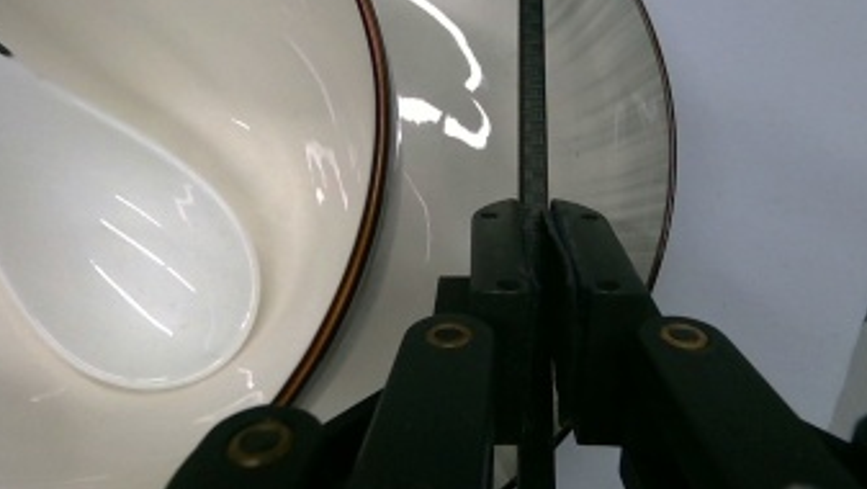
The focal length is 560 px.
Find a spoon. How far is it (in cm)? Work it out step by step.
Position in the image: (99, 266)
Edges: (17, 295), (124, 126)
Span in pixels = √((124 - 17)² + (295 - 126)²) = 200 px
Physical span ≈ 3.9 cm
Depth = focal length · physical span / span in pixels = 560 · 3.9 / 200 = 10.9 cm
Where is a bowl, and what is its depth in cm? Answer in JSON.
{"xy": [176, 86], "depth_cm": 12.3}
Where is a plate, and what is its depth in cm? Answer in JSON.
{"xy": [611, 111], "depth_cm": 13.4}
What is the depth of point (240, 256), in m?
0.12
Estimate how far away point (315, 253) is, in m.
0.12
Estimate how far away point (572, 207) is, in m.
0.10
